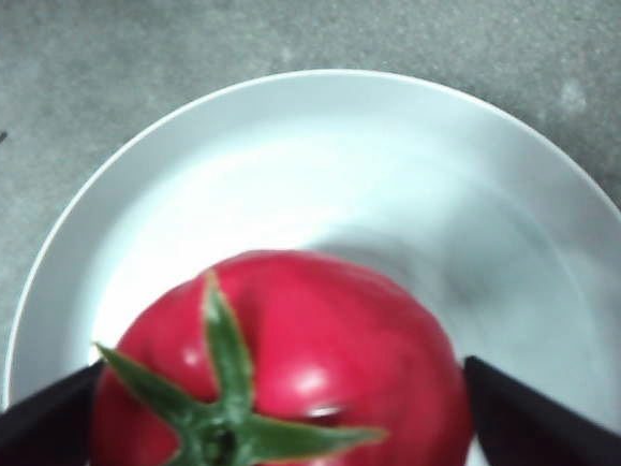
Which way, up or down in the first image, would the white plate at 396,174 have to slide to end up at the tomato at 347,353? down
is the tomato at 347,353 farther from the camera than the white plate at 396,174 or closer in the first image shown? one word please closer
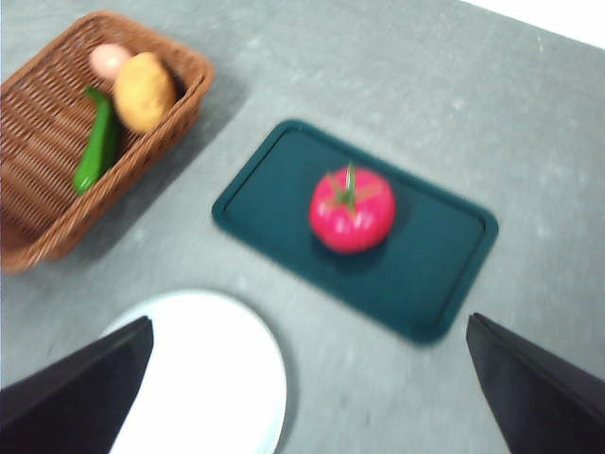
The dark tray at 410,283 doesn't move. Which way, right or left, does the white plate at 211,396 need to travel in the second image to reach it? right
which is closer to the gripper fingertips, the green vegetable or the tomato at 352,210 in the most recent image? the tomato
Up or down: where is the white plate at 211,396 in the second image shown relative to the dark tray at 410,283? down
